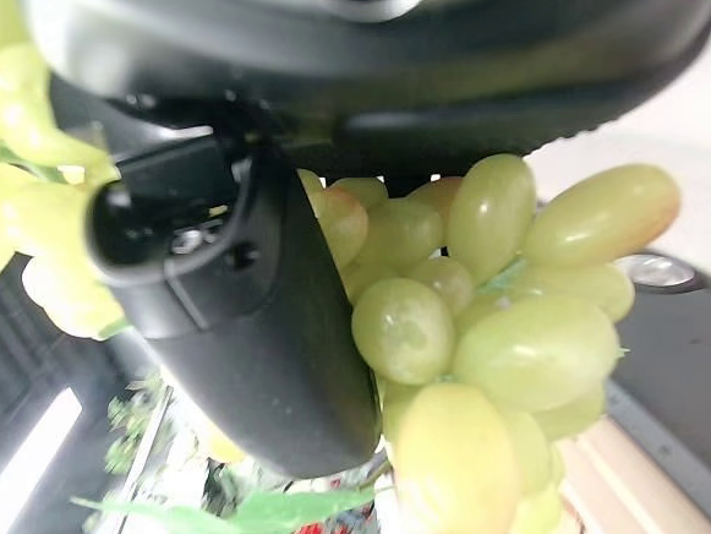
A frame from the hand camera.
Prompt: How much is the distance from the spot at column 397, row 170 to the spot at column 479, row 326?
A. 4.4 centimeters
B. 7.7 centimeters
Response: A

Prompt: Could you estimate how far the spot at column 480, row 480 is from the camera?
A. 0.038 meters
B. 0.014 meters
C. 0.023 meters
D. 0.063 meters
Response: D

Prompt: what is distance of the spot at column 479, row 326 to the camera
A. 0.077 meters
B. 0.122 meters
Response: A

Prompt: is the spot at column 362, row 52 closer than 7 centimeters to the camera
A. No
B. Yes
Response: B

